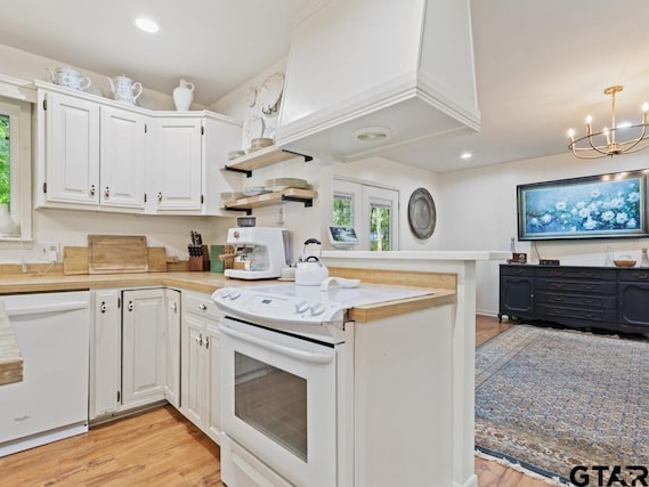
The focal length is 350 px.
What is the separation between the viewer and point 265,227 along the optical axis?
2412 mm

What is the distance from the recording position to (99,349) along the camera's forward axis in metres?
2.09

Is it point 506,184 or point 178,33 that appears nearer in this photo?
point 178,33

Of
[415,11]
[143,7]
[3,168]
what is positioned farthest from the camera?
[3,168]

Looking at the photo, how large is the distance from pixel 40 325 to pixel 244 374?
1.28m

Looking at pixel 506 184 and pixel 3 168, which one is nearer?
pixel 3 168

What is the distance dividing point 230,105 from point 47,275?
194cm

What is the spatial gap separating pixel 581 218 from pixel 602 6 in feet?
11.4

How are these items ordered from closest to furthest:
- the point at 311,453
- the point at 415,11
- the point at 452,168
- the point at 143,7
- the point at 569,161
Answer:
the point at 311,453 < the point at 415,11 < the point at 143,7 < the point at 569,161 < the point at 452,168

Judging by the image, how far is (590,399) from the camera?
97.2 inches

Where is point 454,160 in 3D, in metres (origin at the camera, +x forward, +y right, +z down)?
(5.36, 1.99, -1.28)

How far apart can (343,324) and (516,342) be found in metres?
3.64

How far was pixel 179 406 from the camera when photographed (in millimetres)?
2137

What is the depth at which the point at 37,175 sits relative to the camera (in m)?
2.30

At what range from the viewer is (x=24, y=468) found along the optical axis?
5.63 ft

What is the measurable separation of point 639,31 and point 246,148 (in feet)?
8.86

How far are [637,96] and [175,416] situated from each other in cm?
454

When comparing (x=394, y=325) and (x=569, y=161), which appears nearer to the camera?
(x=394, y=325)

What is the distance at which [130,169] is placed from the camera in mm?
2603

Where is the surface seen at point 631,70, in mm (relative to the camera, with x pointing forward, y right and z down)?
(2672, 2324, -1314)

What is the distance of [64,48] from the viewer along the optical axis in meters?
2.37

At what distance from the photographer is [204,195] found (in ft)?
8.93

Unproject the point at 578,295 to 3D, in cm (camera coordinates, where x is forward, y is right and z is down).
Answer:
(444, 321, 66)
